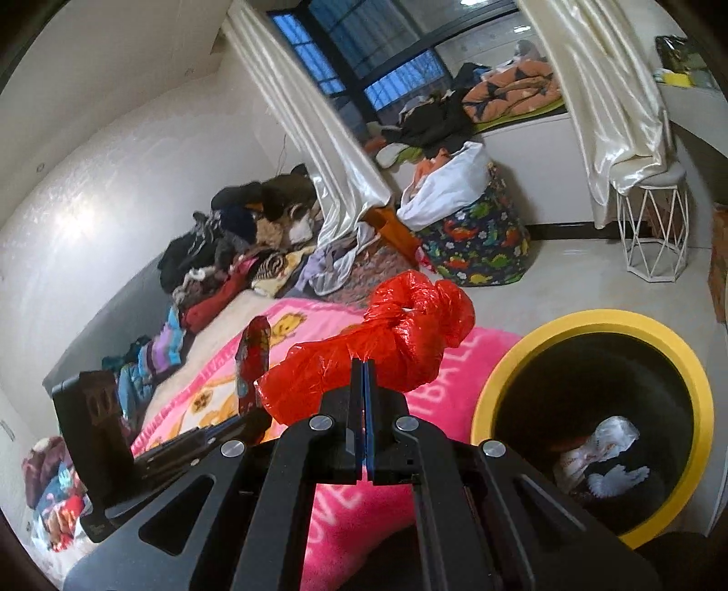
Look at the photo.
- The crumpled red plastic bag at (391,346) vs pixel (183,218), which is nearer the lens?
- The crumpled red plastic bag at (391,346).
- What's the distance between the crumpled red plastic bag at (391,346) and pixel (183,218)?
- 2.6 m.
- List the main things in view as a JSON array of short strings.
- ["black gripper", "crumpled red plastic bag", "dark bin with yellow rim", "whitish crumpled items in the bin", "bed", "pink patterned blanket", "piles of clothes", "dinosaur-print basket", "pale shiny curtains", "window", "stool with white wire frame"]
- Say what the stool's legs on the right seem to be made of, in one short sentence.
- The stool's legs seem to be made of white-painted metal wire.
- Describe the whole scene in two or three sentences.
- A tilted wrist-camera view shows a cluttered bedroom, with a dark gripper in the foreground and a crumpled red plastic bag at its tips. Behind it is a bed with a pink patterned blanket and heaps of clothes, and more fabric is piled by the window between pale, shiny curtains. On the right is a dark bin with a yellow rim and some whitish crumpled items inside.
